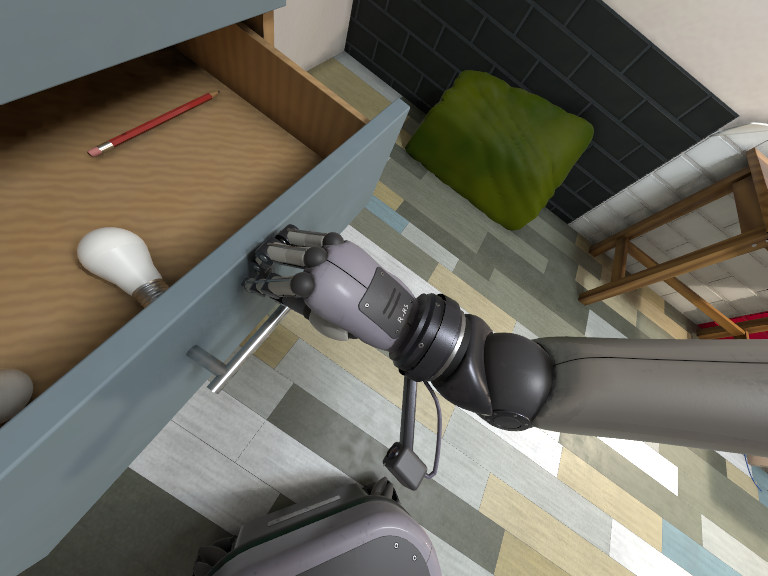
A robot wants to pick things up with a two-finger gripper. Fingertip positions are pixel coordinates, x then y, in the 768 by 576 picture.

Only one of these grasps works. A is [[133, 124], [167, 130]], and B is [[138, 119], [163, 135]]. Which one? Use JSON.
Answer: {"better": "B", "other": "slips"}

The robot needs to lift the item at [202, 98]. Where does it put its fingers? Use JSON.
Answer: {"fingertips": [[141, 112], [176, 134]]}

